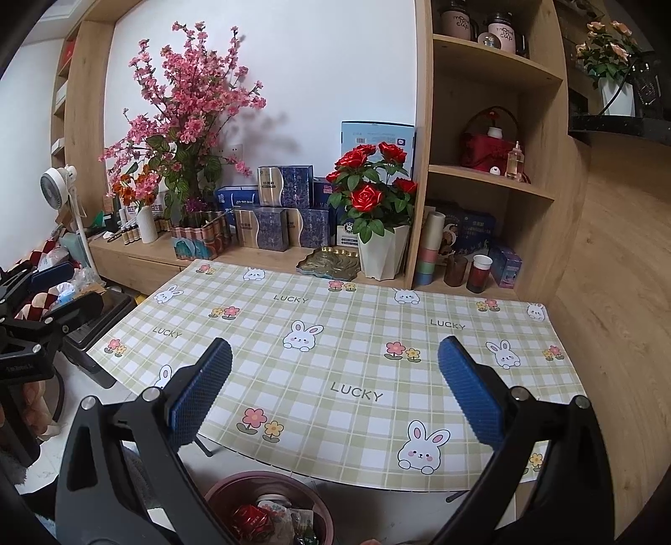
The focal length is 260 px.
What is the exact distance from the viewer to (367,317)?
24.55 inches

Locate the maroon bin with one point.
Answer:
(218, 495)

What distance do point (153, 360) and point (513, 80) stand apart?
1.297 m

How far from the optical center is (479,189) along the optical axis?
34.64 inches

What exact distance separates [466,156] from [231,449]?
103.1cm

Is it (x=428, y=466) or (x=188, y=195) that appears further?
(x=188, y=195)

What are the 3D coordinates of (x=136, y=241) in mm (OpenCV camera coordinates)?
(-1132, -153, 1139)

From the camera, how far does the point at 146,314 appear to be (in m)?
0.574

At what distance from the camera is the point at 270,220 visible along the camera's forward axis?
37.85 inches

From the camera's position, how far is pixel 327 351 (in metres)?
0.518

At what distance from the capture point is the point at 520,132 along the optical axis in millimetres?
682

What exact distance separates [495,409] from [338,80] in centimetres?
112.3

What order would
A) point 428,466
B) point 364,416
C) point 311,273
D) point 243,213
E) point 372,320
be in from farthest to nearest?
point 243,213
point 311,273
point 372,320
point 364,416
point 428,466

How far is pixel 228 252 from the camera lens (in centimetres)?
100.5

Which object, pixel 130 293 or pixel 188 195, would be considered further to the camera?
pixel 130 293

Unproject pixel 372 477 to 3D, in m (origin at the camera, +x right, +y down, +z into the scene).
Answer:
(0.052, 0.303, 0.282)

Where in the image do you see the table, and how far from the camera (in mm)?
(357,365), 486 mm

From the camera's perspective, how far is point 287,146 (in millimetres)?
1024

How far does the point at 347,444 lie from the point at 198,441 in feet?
1.936
